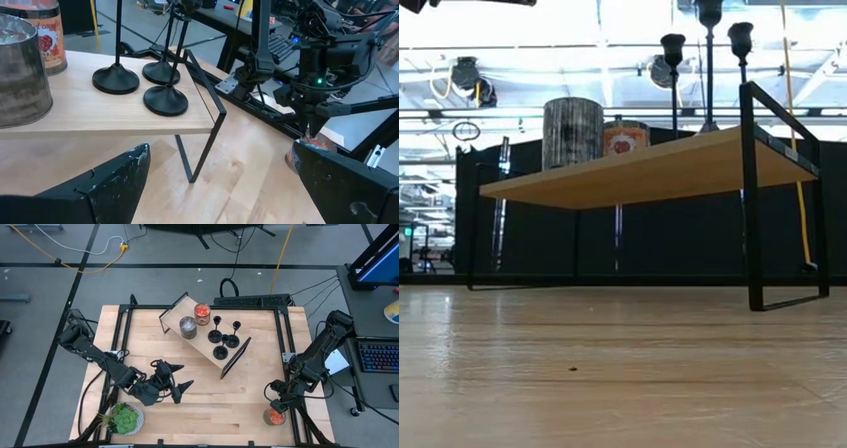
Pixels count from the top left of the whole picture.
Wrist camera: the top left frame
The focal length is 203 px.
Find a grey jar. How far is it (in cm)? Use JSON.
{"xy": [22, 71], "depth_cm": 18.3}
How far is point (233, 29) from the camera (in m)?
0.898
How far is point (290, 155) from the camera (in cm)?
50.9
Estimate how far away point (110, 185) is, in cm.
7.0
